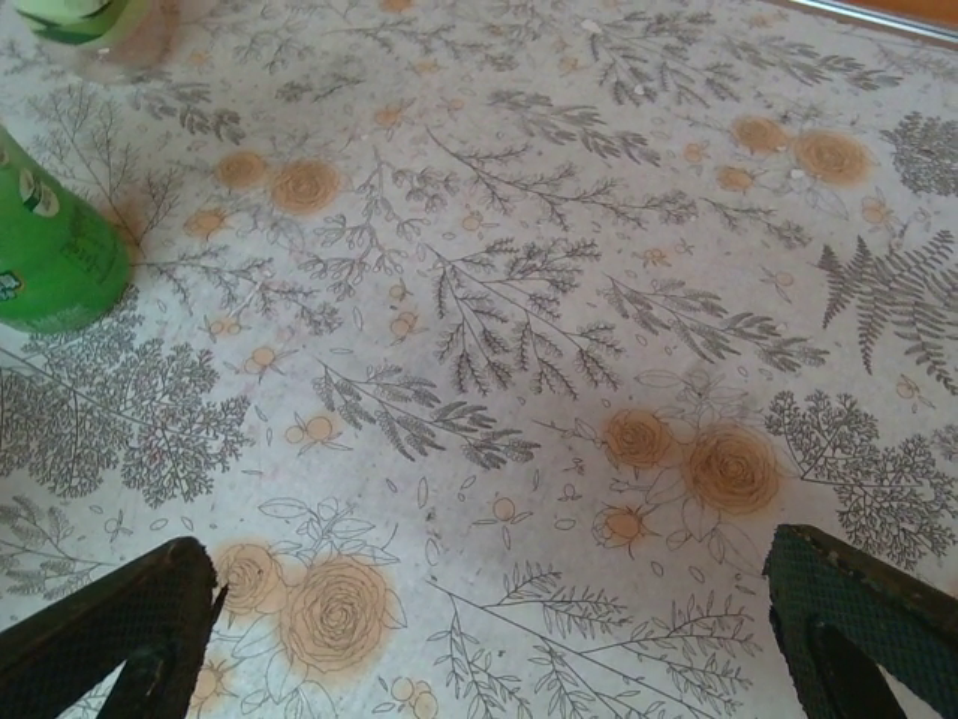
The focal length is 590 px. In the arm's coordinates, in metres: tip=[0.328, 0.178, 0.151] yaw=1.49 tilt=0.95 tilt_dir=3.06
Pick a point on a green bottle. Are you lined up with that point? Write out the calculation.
Green bottle: at (65, 261)
Spot straight below the gripper: (496, 623)
Offset right in the picture ≈ -0.185 m
Offset up in the picture ≈ 0.145 m
Picture right, in the arm's axes = (cos(yaw), sin(yaw)) = (cos(1.49), sin(1.49)) = (0.081, 0.997)
Picture up, in the arm's axes = (-sin(yaw), cos(yaw)) = (-0.997, 0.081)
Move = offset right × picture right + offset up × picture up = -0.185 × (0.081, 0.997) + 0.145 × (-0.997, 0.081) = (-0.160, -0.173) m
Goal = tip + move = (0.328, 0.178) + (-0.160, -0.173) = (0.168, 0.005) m
Length of the move = √((-0.160)² + (-0.173)²) = 0.236 m
Lined up (within 0.02 m)? 0.236 ≥ 0.02, so no
